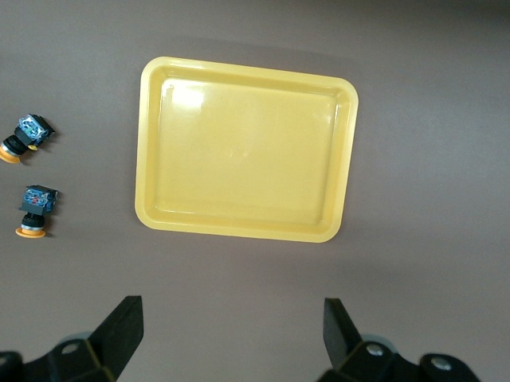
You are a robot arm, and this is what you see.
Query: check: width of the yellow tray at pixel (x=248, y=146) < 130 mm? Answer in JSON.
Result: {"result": false}
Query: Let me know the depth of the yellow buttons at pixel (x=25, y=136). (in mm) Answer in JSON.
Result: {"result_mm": 459}
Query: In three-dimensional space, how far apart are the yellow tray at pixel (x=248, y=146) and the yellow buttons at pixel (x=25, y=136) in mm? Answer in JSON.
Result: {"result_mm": 337}
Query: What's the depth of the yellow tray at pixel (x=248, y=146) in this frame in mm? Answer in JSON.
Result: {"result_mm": 508}
